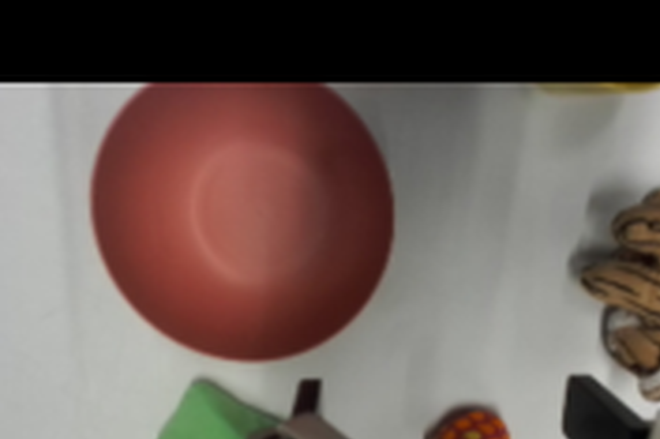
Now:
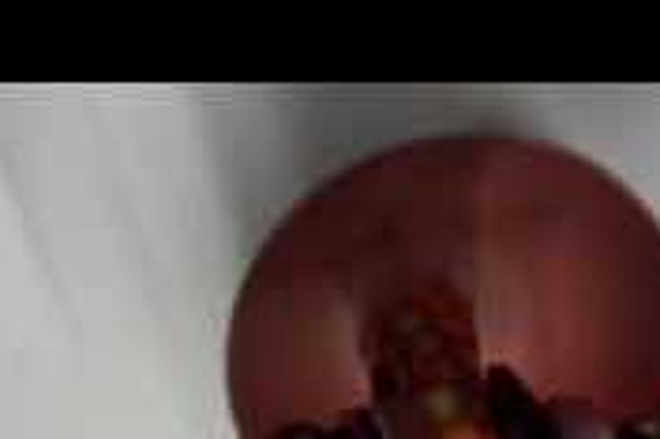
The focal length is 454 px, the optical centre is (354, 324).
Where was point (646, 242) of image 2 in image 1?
[379, 168]
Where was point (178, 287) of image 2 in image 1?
[85, 127]
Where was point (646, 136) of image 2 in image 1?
[424, 124]
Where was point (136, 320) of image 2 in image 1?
[47, 143]
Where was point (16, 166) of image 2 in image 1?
out of view
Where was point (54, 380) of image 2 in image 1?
out of view
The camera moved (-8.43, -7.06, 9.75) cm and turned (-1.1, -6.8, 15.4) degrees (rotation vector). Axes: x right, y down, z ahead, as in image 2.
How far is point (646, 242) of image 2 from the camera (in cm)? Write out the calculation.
Match in image 1: (379, 168)
Lens distortion: small
Corrected for the turn = (379, 168) rotated by (1.1, 6.8, -15.4) degrees = (389, 149)
Parallax in x = 389 − 646 = -257 px
Pixels from centre = 389 − 354 = 35 px
Depth = (focal length × move right − pixels from centre × move ahead) / parallax = (454 × (-8.43) − 35 × 9.75) / (-257) = (-3827.22 − 341.25) / (-257) = -4168.47 / (-257) = 16.2 cm
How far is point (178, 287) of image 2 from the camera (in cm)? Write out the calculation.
Match in image 1: (85, 127)
Lens distortion: small
Corrected for the turn = (85, 127) rotated by (1.1, 6.8, -15.4) degrees = (111, 197)
Parallax in y = 197 − 287 = -90 px
Pixels from centre = 197 − 324 = -127 px
Depth = (focal length × move down − pixels from centre × move ahead) / parallax = (454 × (-7.06) − (-127) × 9.75) / (-90) = (-3205.24 − (-1238.25)) / (-90) = -1966.99 / (-90) = 21.9 cm
